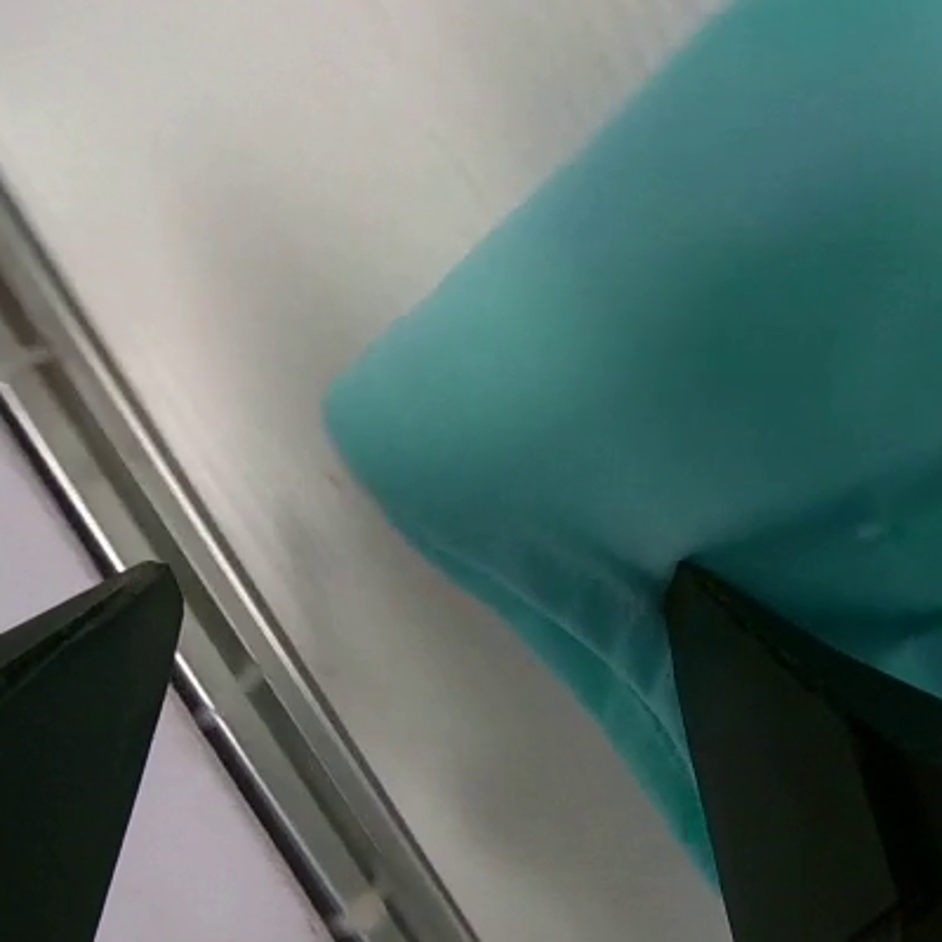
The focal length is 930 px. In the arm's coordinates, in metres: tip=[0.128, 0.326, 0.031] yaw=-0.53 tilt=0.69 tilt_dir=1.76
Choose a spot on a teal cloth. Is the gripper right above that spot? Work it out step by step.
Teal cloth: pixel (846, 335)
Going straight down, the gripper lands at: (480, 536)
Gap right in the picture ~ 0.055 m
Gap up in the picture ~ 0.044 m
Picture right, in the arm's axes = (cos(yaw), sin(yaw)) = (cos(-0.53), sin(-0.53)) = (0.863, -0.506)
Picture up, in the arm's axes = (-sin(yaw), cos(yaw)) = (0.506, 0.863)
Move = gap right * picture right + gap up * picture up = 0.055 * (0.863, -0.506) + 0.044 * (0.506, 0.863) = (0.070, 0.010) m
Goal = tip + move = (0.128, 0.326) + (0.070, 0.010) = (0.198, 0.336) m
Length of the move = sqrt(0.070**2 + 0.010**2) = 0.071 m
Lined up (within 0.02 m)? 0.071 >= 0.02, so no
